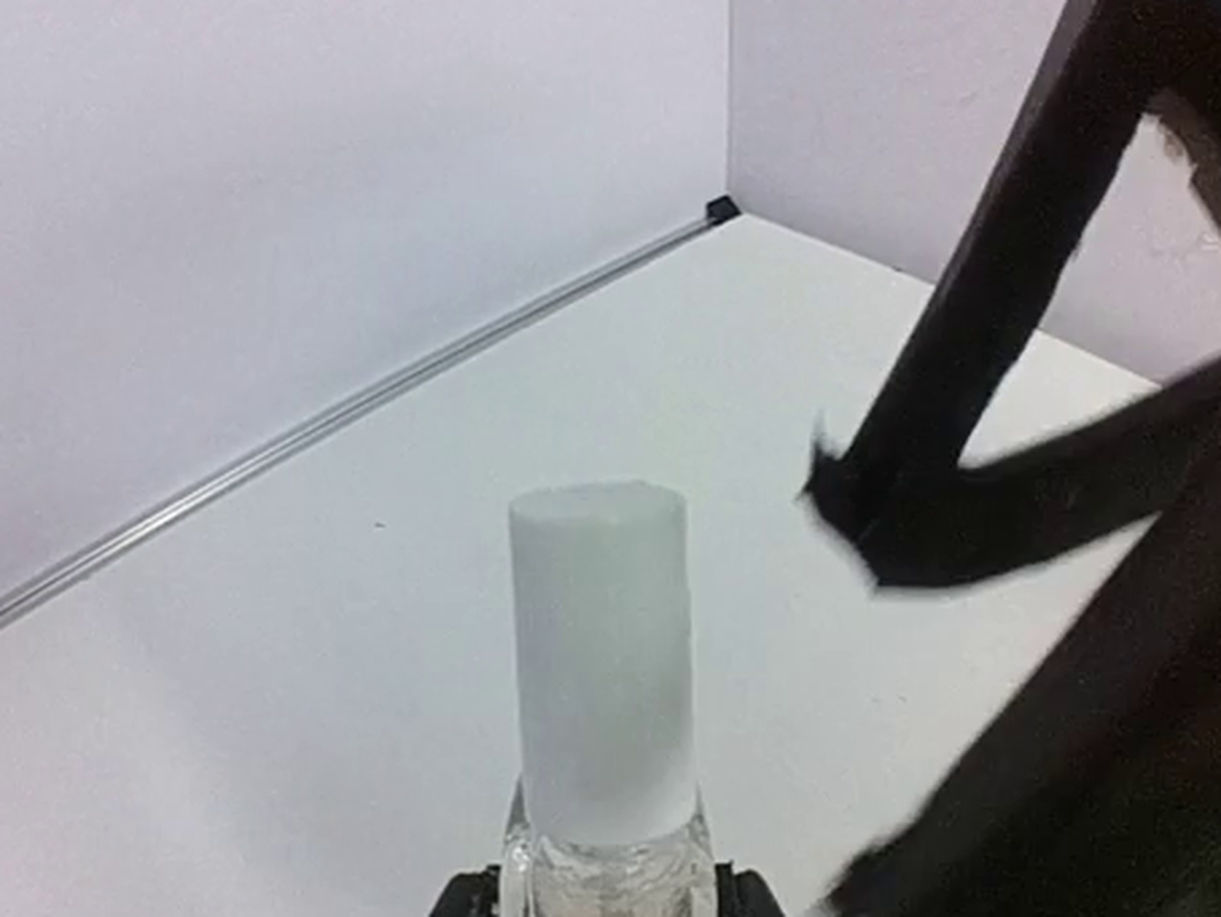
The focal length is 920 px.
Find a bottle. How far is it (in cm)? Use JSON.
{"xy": [611, 867], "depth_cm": 7.8}
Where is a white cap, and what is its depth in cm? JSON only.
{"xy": [598, 549], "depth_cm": 7.4}
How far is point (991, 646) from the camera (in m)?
0.432
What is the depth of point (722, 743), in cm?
40.1
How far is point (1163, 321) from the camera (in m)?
0.605
